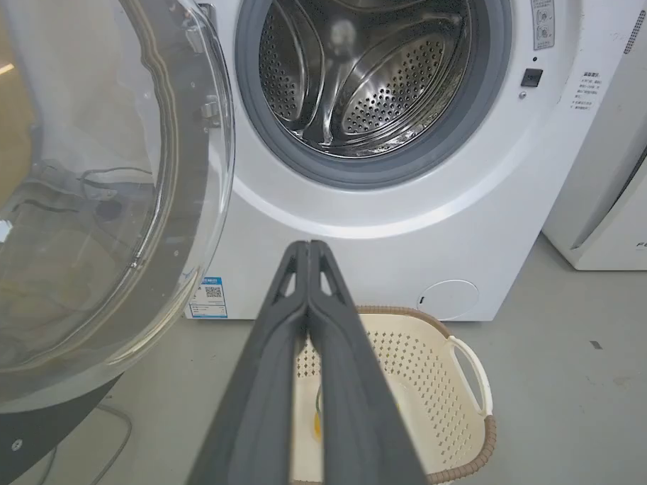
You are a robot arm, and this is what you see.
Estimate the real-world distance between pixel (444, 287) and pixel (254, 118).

17.2 inches

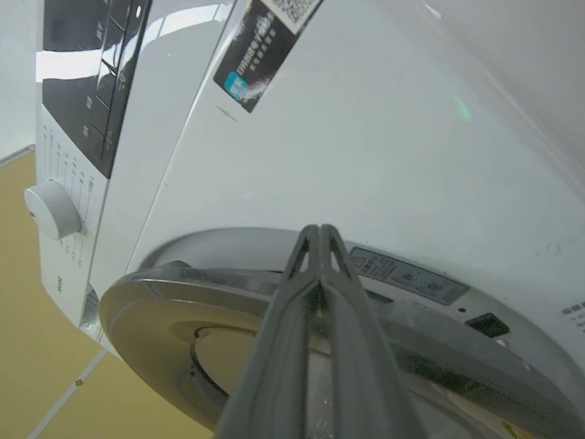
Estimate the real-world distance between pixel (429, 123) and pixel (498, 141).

1.1 inches

